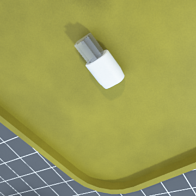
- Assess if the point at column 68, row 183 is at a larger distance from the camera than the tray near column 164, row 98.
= yes
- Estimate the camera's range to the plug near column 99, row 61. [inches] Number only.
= 6.2
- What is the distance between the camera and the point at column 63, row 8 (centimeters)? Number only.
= 15.6
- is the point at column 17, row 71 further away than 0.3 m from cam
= no
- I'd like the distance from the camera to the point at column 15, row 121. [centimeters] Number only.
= 22.0
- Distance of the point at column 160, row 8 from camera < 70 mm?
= no
